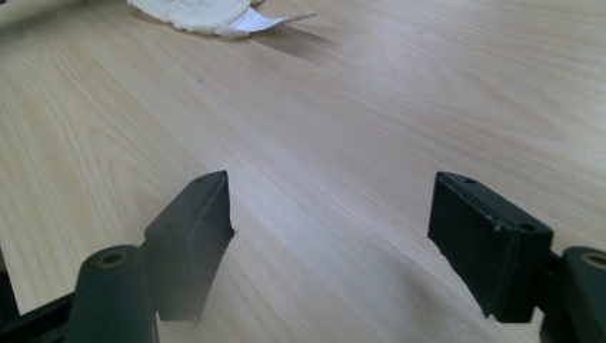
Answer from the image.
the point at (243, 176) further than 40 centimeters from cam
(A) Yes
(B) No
(B)
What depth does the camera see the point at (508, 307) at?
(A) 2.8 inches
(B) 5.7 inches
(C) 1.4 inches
(A)
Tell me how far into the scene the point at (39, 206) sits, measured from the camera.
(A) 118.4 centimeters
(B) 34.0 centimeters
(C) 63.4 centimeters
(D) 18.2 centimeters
(D)
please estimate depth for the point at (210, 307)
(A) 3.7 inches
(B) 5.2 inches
(B)
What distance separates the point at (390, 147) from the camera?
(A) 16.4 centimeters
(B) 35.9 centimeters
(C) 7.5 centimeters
(A)
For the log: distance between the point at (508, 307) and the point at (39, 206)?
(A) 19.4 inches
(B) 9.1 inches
(B)
